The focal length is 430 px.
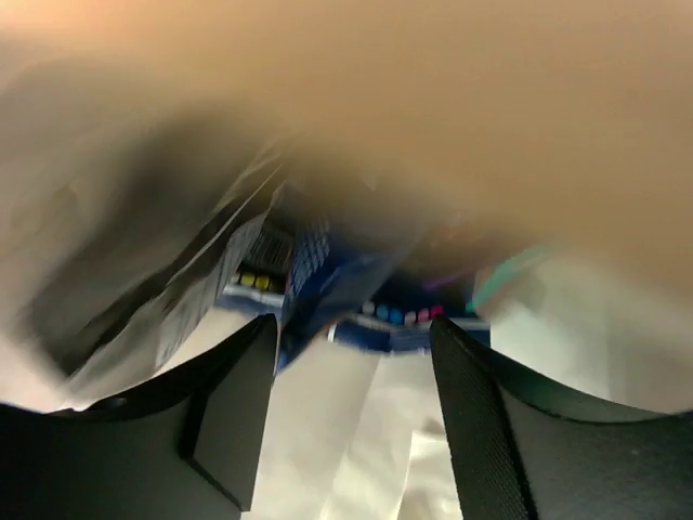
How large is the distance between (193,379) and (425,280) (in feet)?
0.413

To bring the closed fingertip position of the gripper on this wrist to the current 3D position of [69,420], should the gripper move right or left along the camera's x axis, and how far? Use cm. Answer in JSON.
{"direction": "left", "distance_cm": 2.8}

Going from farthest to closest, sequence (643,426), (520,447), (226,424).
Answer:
1. (226,424)
2. (520,447)
3. (643,426)

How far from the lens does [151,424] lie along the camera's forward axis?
0.061 m

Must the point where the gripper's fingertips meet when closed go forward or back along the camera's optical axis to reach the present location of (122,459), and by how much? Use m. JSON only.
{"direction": "back", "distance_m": 0.096}

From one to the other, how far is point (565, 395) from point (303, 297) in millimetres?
91

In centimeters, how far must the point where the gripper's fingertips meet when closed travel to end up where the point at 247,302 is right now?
6.5

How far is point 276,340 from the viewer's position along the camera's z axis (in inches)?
5.86

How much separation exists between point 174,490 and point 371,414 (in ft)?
0.420

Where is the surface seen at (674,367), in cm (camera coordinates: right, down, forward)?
(14.8, 4.7, 19.5)

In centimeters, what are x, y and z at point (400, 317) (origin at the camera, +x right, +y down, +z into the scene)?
(2.0, 2.3, 19.2)

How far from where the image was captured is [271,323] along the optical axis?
0.466 feet

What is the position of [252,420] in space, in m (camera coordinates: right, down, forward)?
(-0.028, 0.042, 0.116)

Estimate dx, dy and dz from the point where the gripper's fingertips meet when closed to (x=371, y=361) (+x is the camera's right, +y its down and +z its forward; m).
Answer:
(0.009, 0.025, 0.045)

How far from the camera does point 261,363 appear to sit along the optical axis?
126 millimetres

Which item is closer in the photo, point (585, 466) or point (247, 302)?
point (585, 466)

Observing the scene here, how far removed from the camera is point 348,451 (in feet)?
0.601

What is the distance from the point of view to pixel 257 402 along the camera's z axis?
0.121 metres

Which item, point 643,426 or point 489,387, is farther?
point 489,387

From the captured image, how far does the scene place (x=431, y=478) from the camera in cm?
17.0

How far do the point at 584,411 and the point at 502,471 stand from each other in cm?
2.0

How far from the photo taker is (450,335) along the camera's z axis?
122 mm

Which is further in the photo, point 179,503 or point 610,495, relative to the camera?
point 179,503

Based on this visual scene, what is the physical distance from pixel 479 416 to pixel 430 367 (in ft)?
0.328

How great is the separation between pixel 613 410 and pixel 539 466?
17 millimetres

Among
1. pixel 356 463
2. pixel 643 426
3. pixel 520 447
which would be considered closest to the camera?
pixel 643 426

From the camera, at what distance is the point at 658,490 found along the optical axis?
0.043 m
